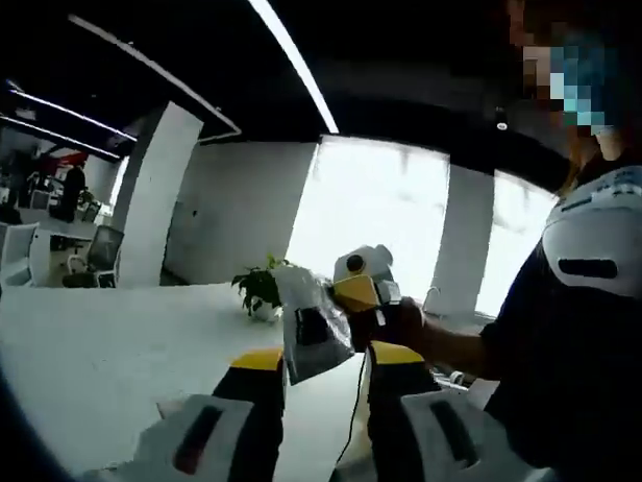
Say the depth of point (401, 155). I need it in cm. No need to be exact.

247

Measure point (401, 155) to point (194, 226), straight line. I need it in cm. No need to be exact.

324

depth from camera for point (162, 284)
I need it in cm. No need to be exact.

265

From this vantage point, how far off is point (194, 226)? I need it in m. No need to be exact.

3.14

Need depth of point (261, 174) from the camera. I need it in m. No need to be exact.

2.93

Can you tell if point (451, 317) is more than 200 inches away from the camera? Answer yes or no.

No

